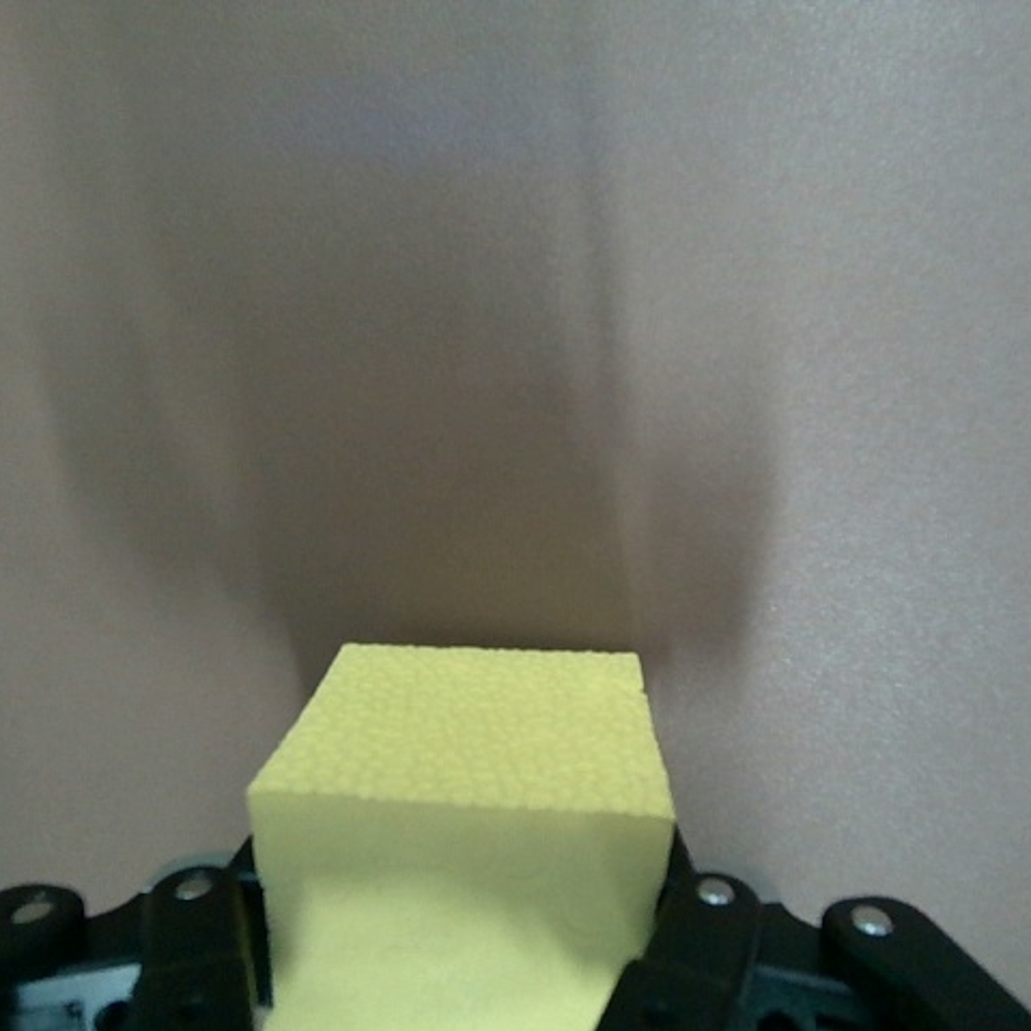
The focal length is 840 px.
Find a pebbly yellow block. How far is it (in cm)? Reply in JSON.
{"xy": [463, 806], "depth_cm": 11.2}
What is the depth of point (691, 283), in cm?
15.1
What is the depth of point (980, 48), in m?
0.136
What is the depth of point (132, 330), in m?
0.170
